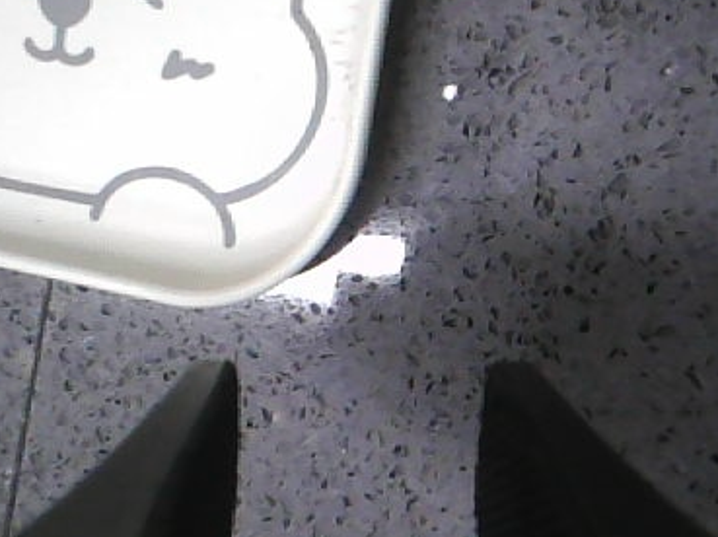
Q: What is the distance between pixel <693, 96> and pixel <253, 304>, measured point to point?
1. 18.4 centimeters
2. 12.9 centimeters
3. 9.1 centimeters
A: 3.
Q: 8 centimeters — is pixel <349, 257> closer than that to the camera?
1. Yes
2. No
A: 2.
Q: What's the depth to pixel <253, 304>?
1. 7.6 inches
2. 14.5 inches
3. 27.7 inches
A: 1.
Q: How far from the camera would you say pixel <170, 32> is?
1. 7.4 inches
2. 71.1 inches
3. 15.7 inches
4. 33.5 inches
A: 1.
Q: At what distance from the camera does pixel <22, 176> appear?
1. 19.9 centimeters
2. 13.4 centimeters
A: 1.
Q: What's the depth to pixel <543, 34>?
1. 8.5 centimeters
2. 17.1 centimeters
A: 2.
